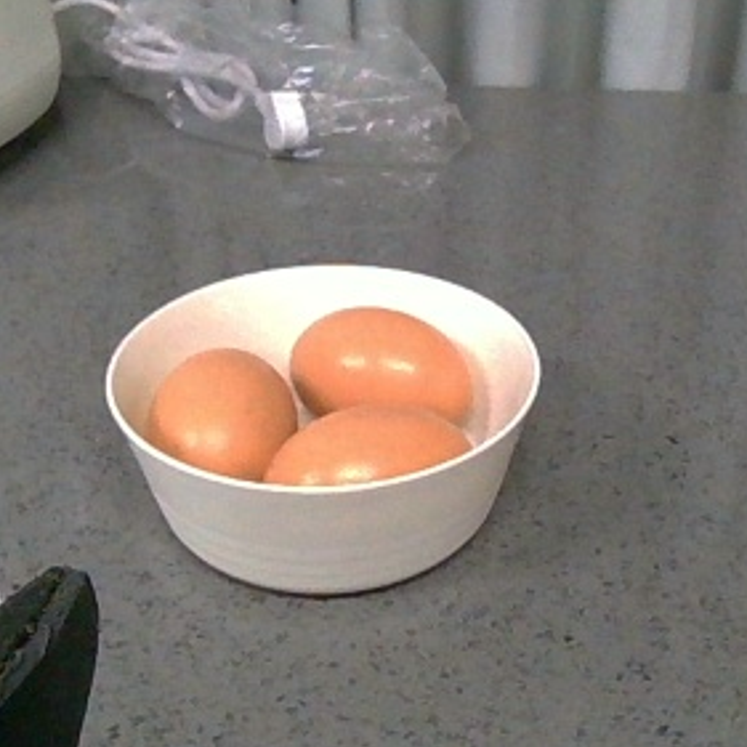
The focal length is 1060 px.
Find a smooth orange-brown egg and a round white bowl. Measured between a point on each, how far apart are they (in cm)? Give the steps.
Smooth orange-brown egg: pixel (357, 445), depth ≈ 26.6 cm
Round white bowl: pixel (381, 533), depth ≈ 25.9 cm
Difference across the image ≈ 2.2 cm
Depth difference = 26.6 - 25.9 = 0.7 cm
Distance = sqrt(difference across the image^2 + depth difference^2) = sqrt(2.2^2 + 0.7^2) = 2.3 cm
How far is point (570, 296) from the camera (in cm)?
43.6
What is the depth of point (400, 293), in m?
0.340
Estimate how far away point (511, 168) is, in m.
0.571
